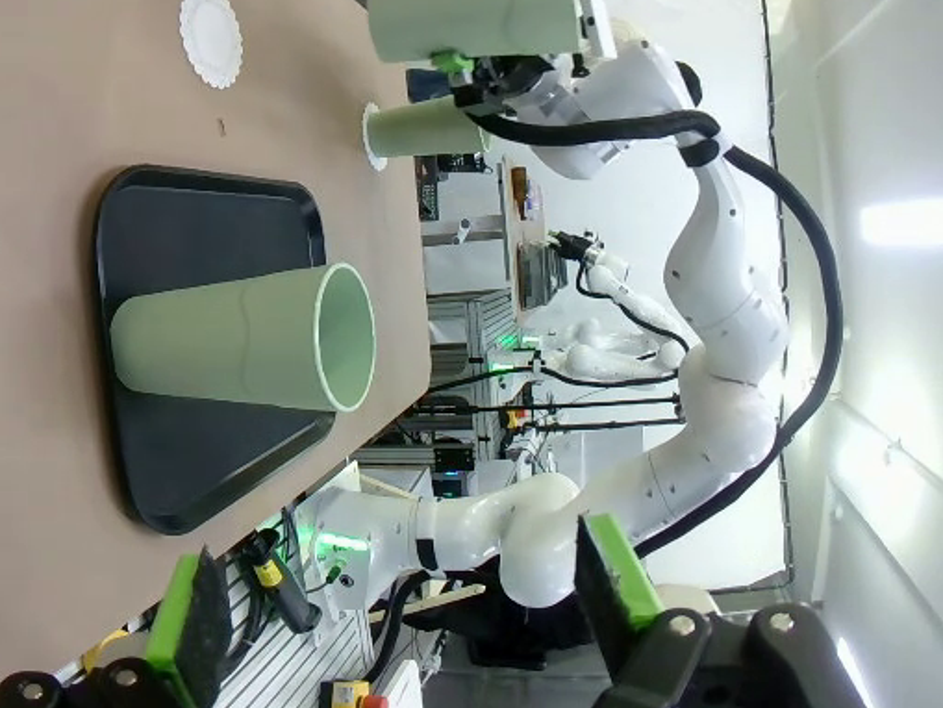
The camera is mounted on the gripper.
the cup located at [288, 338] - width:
70 mm
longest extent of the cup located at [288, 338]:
170 mm
